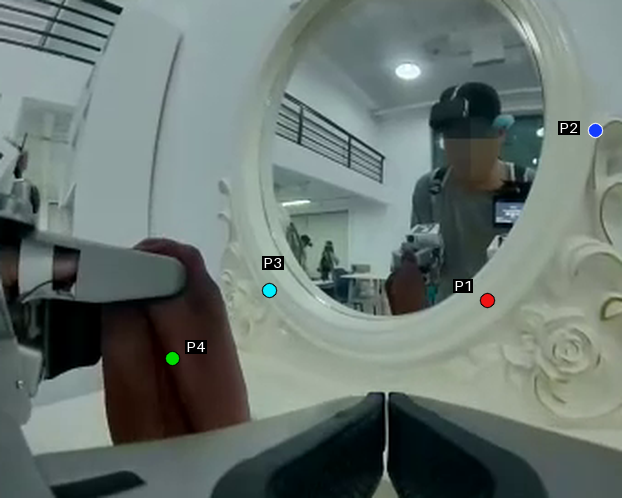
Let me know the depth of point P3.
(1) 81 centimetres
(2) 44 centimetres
(2) 44 centimetres
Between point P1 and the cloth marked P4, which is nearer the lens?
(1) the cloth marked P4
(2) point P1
(1) the cloth marked P4
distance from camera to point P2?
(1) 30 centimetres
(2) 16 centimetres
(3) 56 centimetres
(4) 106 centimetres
(2) 16 centimetres
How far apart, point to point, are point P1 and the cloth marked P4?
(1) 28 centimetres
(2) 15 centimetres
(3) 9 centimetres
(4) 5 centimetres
(1) 28 centimetres
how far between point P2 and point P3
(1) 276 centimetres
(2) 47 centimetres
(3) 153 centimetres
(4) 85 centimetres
(2) 47 centimetres
